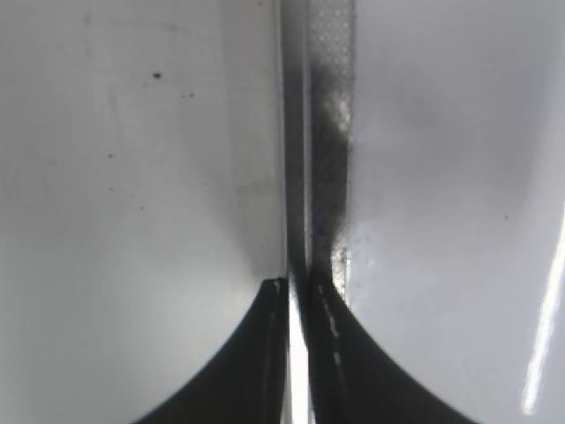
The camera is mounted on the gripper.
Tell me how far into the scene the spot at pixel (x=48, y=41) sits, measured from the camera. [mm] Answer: 92 mm.
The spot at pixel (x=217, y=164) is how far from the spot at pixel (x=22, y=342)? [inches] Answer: 3 in.
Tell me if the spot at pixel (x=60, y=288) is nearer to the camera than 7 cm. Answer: No.
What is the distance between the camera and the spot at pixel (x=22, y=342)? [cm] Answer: 12 cm.
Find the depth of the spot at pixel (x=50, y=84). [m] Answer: 0.09 m.
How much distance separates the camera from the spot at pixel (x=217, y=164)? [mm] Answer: 105 mm.
